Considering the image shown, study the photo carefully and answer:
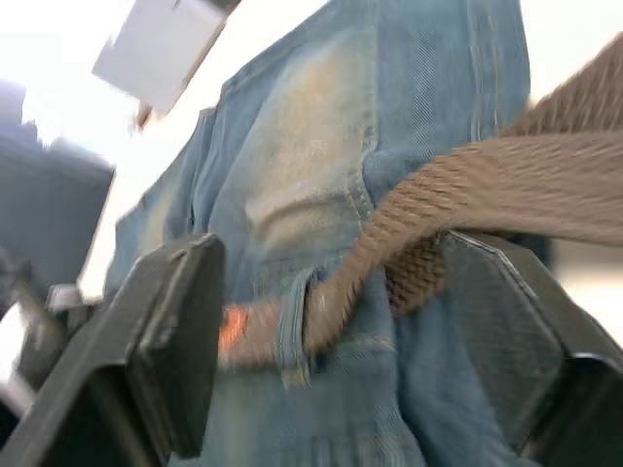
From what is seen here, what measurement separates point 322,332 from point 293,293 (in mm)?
34

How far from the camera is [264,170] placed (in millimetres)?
288

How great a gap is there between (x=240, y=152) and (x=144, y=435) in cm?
28.9

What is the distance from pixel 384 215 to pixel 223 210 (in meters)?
0.215

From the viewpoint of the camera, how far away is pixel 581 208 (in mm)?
75

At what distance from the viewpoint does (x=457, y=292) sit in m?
0.089

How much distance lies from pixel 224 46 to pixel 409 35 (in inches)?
14.63

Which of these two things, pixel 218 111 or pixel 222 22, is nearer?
pixel 218 111

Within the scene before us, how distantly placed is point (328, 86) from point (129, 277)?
222mm

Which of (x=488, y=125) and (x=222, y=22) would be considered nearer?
(x=488, y=125)

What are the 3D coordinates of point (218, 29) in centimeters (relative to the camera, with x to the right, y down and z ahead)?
(-13.3, -28.3, 53.8)

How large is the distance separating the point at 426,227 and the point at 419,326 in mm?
49

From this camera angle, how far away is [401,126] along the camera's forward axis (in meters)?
0.186

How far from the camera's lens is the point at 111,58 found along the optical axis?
0.536m

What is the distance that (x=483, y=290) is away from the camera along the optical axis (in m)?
0.076

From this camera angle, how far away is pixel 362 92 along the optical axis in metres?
0.224

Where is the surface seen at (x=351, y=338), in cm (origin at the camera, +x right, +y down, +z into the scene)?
(1.4, 4.0, 14.1)

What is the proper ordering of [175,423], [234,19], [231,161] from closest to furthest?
[175,423], [231,161], [234,19]

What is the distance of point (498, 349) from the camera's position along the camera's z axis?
71mm

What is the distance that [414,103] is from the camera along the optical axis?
182 millimetres

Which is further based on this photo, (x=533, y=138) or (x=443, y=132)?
(x=443, y=132)

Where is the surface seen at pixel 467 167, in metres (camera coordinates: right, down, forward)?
(0.040, -0.016, 0.100)

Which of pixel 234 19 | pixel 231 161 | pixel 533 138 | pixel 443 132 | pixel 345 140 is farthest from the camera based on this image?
pixel 234 19
